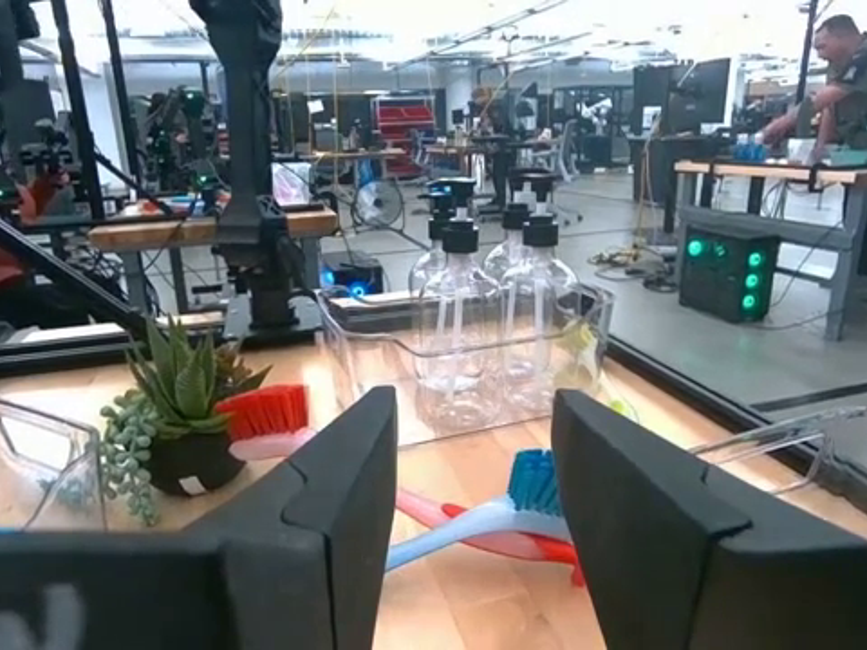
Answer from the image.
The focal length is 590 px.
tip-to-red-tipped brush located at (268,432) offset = left by 110 millimetres, down by 151 millimetres, forward by 247 millimetres
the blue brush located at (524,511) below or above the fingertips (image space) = below
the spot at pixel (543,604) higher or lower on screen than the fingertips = lower
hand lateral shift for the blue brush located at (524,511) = right by 51 millimetres
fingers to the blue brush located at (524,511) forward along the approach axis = 181 millimetres
